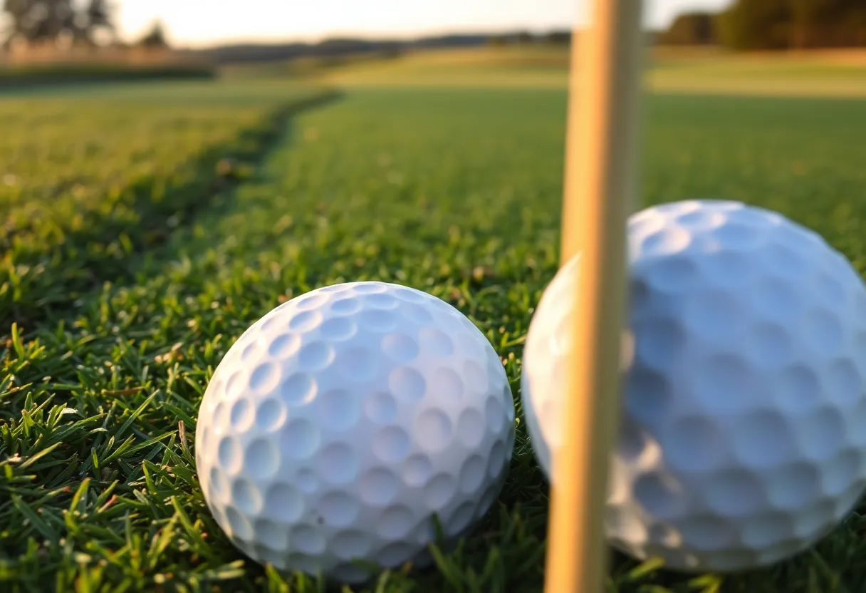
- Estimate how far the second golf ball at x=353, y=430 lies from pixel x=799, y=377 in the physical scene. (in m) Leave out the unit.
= 0.06
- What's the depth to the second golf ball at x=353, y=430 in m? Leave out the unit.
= 0.14
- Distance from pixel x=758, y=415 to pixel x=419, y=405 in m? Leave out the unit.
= 0.04
